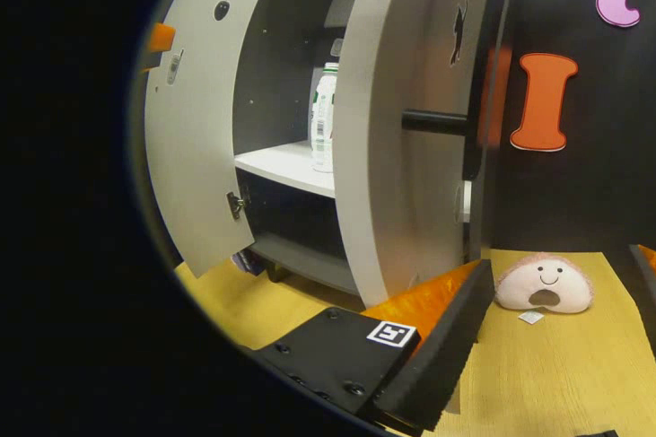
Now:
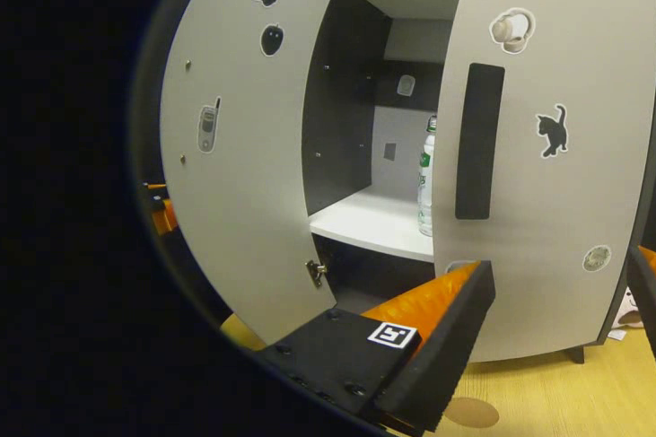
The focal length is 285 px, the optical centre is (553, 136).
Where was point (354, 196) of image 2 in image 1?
[287, 146]
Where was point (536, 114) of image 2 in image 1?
hidden
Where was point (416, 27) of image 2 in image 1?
out of view
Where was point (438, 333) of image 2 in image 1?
on the gripper
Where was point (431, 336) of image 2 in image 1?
on the gripper
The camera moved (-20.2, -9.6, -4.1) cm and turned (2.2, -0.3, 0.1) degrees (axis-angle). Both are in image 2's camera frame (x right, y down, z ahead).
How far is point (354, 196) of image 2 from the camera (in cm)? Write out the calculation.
In image 1: (287, 146)
Lens distortion: too large to triangulate
Estimated depth: about 47.4 cm
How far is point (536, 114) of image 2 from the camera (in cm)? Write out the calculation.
In image 1: hidden, so can't triangulate
Estimated depth: about 28.4 cm
